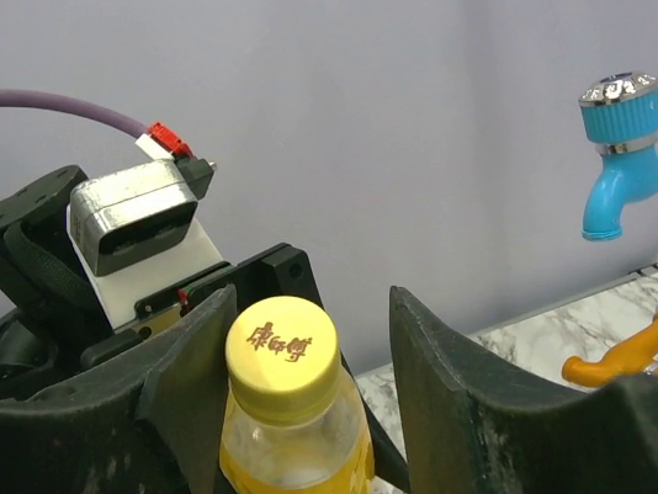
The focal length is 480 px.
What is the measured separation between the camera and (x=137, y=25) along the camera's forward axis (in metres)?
0.483

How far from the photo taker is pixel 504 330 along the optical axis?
770mm

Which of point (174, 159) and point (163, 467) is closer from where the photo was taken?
point (163, 467)

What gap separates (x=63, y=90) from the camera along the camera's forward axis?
1.638 ft

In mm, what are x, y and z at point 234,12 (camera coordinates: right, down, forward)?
(-98, -243, 494)

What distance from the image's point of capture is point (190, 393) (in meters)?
0.095

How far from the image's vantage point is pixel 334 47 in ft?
1.747

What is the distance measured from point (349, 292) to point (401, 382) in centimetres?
60.5

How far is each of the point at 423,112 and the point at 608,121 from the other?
36.3 cm

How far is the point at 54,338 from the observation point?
27.9 centimetres

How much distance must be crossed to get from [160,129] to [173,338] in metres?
0.136

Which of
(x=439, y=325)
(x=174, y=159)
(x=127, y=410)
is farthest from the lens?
(x=174, y=159)

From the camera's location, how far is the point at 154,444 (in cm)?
7.7

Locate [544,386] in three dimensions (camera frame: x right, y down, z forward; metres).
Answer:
(0.033, 0.022, 0.075)

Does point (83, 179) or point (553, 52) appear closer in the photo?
point (83, 179)

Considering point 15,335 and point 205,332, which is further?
point 15,335

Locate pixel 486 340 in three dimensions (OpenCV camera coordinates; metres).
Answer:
(0.249, 0.148, 0.764)

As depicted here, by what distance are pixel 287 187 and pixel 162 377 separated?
21.04 inches

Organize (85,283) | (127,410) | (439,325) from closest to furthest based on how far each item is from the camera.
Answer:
(127,410)
(439,325)
(85,283)

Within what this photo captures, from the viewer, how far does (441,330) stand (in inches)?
4.13

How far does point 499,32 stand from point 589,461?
621 mm

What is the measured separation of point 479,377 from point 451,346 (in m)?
0.017

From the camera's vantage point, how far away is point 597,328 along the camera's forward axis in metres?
0.726
